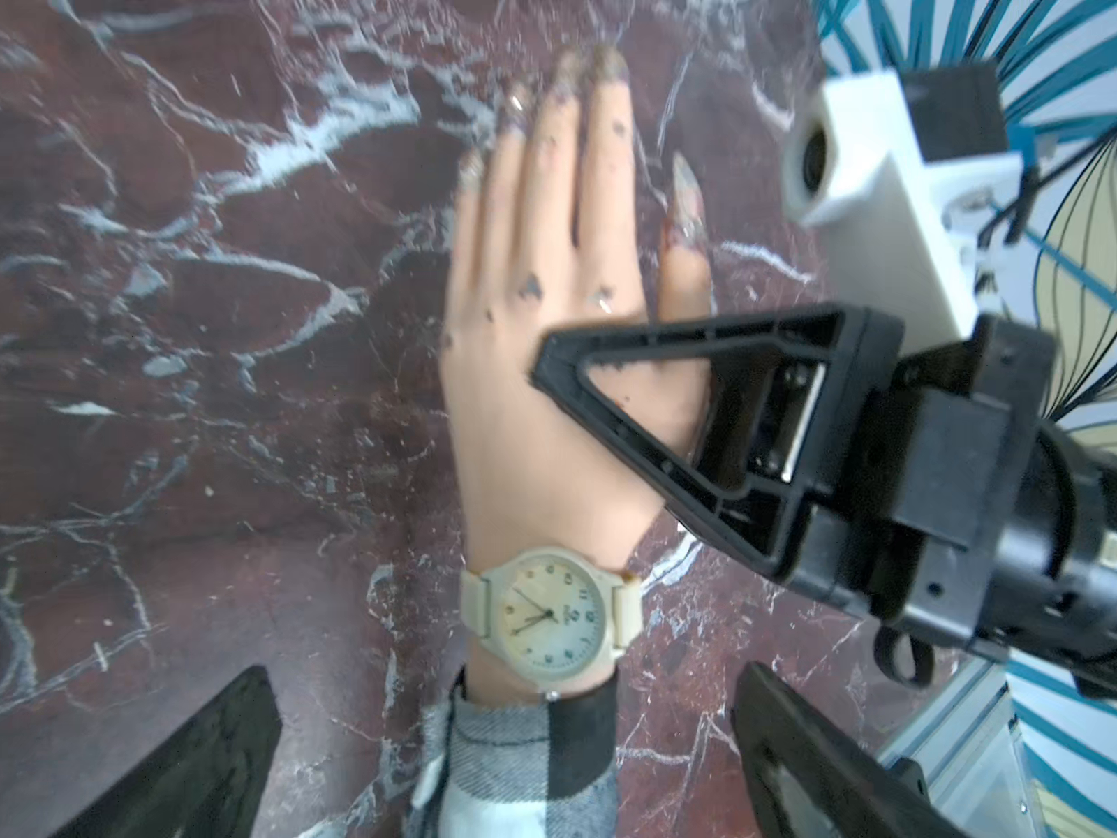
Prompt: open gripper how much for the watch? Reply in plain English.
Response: 0.050 m wide.

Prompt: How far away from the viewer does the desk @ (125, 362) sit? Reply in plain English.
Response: Its depth is about 0.174 m.

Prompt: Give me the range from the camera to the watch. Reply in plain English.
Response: 0.136 m or so.

